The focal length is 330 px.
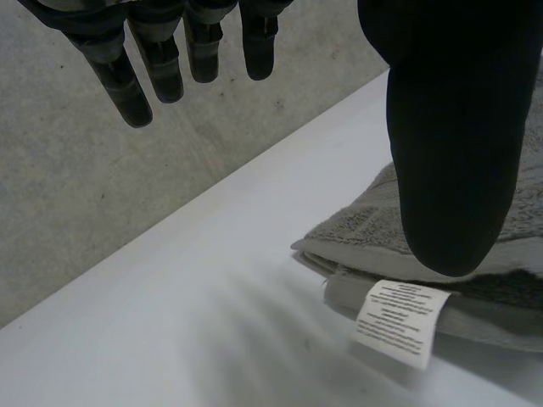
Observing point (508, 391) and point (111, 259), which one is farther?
point (111, 259)

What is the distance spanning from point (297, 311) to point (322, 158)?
12.53 inches

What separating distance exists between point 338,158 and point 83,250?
0.487 m

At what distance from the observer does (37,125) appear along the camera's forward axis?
21.76 inches

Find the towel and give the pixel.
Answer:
[351, 228]

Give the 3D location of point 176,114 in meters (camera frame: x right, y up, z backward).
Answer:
(-0.191, 0.183, -0.659)

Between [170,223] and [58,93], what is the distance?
11.42 inches

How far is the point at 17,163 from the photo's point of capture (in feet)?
1.792

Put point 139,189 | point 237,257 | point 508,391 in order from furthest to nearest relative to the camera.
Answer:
point 139,189 > point 237,257 > point 508,391

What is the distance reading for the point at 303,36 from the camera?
0.772 m

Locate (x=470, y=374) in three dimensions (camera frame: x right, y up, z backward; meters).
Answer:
(0.102, -0.087, -0.170)

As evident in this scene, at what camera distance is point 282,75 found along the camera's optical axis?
759 mm

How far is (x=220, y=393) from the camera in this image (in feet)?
0.716

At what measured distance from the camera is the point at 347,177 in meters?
0.429

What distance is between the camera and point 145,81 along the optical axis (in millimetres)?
622

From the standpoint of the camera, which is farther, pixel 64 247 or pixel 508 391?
pixel 64 247

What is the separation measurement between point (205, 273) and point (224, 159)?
385mm

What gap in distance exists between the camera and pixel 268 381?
8.17 inches
